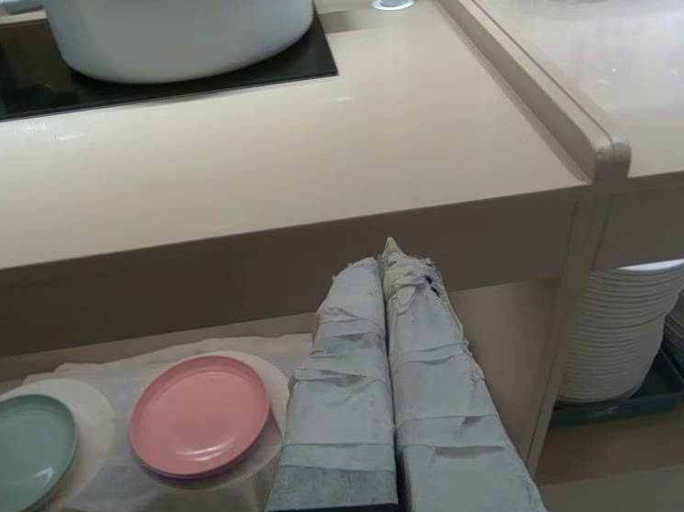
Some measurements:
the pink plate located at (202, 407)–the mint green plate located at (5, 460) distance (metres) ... 0.269
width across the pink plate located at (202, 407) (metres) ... 0.190
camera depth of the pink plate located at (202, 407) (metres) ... 0.821
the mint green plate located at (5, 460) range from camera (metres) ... 0.788
